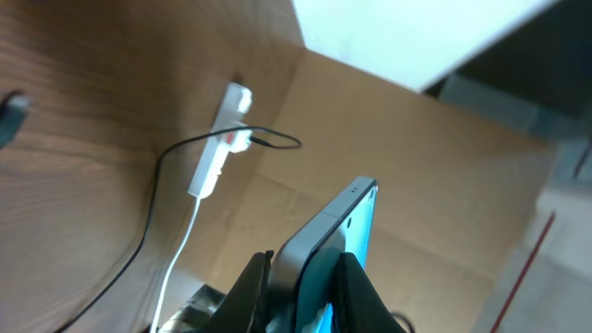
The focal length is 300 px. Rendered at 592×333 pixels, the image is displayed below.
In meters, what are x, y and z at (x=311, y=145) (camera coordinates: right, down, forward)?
(0.038, -0.064, 0.911)

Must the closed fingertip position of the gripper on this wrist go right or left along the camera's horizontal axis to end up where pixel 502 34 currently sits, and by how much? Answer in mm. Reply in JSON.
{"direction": "right", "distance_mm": 298}

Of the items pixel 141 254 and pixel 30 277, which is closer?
pixel 30 277

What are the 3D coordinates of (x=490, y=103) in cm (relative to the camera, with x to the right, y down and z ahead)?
(57.7, -19.2, 89.6)

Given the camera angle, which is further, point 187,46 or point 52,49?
point 187,46

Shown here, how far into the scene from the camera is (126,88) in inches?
11.03

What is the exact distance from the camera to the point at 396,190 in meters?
0.880

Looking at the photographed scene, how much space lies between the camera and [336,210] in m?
0.102

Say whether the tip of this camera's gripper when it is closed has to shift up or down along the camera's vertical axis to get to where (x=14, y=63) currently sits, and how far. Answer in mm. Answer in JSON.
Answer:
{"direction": "up", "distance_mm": 97}

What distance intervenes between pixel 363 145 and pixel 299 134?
0.196 metres

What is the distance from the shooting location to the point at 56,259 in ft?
0.944

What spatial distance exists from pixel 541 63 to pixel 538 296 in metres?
3.086

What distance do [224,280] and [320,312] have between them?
96.4 cm

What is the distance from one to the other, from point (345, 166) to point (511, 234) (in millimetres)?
507

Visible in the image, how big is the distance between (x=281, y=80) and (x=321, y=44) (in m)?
0.149

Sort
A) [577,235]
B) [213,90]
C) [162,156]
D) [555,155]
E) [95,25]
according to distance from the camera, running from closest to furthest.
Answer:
[95,25], [162,156], [213,90], [555,155], [577,235]

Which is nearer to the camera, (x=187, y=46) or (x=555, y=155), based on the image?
(x=187, y=46)

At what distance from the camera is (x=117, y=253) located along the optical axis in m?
0.387

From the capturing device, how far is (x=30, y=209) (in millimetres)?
237

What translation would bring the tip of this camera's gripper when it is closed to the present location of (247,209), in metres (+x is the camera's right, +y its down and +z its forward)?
(-0.160, 0.100, 0.850)

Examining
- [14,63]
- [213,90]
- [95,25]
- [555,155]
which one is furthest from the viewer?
[555,155]

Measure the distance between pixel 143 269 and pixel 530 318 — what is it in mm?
3593

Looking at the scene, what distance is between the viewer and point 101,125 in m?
0.269

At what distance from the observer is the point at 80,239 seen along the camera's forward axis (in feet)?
1.002

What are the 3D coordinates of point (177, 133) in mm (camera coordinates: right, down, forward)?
(-163, -45, 402)

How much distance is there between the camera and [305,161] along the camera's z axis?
0.914 m

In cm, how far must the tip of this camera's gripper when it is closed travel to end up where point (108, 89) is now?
25.4
